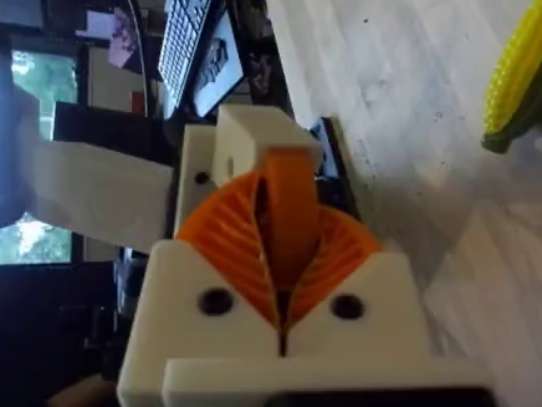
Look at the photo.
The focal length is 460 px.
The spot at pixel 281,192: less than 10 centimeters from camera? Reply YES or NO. NO
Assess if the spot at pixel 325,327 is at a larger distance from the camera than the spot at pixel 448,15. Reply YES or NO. NO
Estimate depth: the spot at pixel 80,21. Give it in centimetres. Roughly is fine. 184
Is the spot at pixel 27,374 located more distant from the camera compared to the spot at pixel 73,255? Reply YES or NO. NO
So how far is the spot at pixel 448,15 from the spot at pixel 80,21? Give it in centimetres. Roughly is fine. 186
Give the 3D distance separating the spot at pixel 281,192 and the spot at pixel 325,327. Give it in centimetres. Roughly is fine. 6
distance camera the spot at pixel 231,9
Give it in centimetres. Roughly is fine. 78
